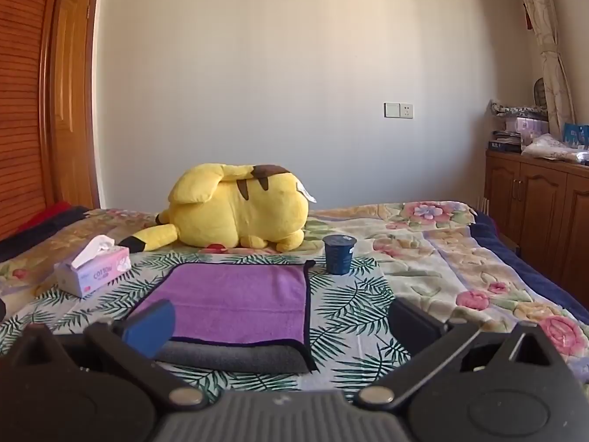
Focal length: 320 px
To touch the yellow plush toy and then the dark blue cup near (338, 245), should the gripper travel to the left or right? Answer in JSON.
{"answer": "right"}

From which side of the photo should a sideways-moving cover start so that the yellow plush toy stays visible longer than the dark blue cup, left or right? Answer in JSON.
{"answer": "right"}

